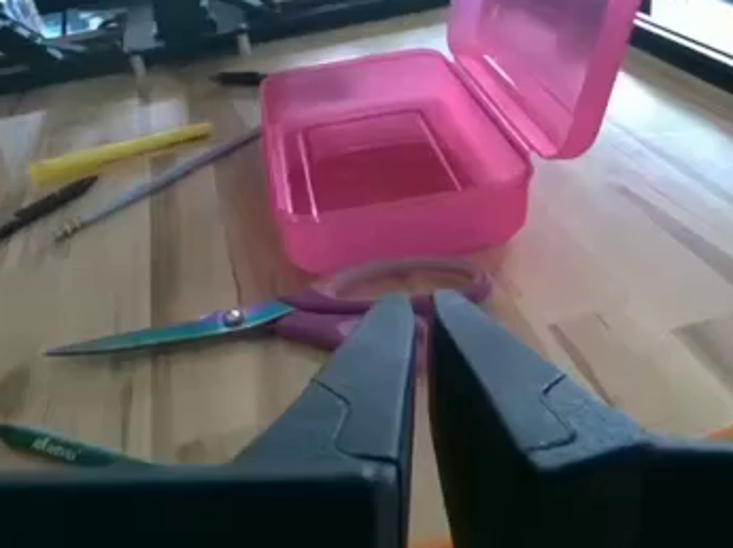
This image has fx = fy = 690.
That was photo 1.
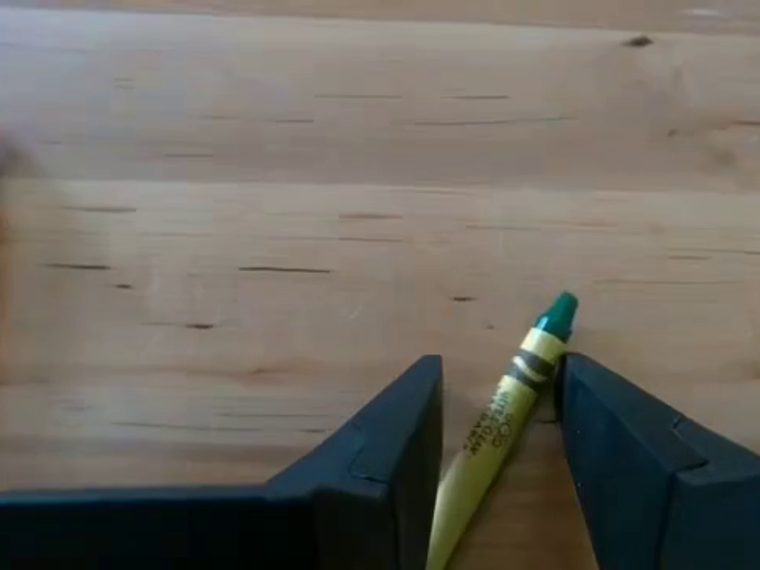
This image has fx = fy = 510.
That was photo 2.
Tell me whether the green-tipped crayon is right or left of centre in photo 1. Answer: left
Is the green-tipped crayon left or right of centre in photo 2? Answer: right
